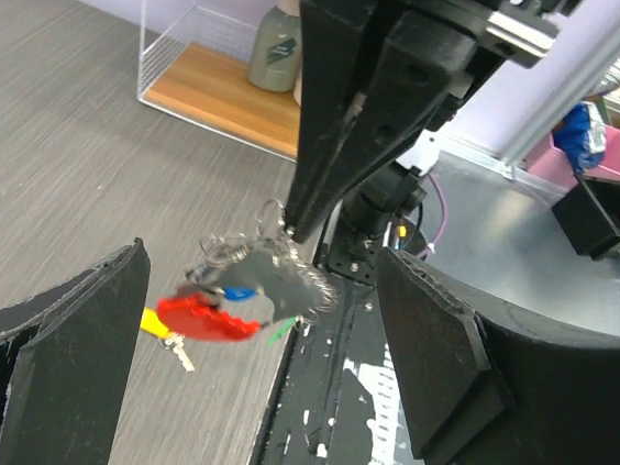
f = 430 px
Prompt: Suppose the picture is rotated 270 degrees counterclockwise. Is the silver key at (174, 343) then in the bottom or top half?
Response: Top.

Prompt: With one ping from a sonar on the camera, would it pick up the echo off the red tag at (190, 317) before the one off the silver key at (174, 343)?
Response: Yes.

